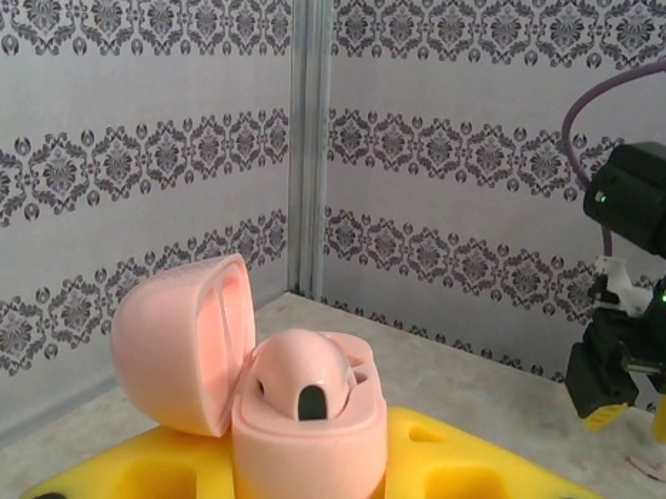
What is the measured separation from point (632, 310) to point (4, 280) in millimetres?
507

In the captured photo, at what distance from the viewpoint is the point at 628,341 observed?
41.5 centimetres

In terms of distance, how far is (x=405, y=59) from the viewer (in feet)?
2.120

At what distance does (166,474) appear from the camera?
69mm

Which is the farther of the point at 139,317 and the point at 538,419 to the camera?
the point at 538,419

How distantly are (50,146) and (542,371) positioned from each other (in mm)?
566

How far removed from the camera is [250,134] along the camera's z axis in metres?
0.665

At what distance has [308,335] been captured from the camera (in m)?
0.074

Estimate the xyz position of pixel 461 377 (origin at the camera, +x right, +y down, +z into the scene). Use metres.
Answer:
(0.130, 0.129, 0.579)

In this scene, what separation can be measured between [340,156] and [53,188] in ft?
1.207

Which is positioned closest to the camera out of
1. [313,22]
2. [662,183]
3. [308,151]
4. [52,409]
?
[662,183]

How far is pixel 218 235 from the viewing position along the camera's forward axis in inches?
25.94

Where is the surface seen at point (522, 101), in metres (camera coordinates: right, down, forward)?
(0.198, -0.154, 0.589)

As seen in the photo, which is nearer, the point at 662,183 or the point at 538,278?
the point at 662,183

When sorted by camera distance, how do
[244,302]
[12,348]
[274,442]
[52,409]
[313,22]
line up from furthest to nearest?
[313,22], [52,409], [12,348], [244,302], [274,442]

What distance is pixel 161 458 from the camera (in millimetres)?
69

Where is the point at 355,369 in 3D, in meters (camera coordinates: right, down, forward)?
(0.003, 0.018, 0.084)

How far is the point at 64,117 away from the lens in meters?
0.464

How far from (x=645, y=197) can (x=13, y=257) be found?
0.489 m

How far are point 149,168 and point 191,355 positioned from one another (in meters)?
0.521

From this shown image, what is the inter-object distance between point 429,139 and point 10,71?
0.435 metres

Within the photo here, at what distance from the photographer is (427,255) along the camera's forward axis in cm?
70.0

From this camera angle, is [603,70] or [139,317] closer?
[139,317]
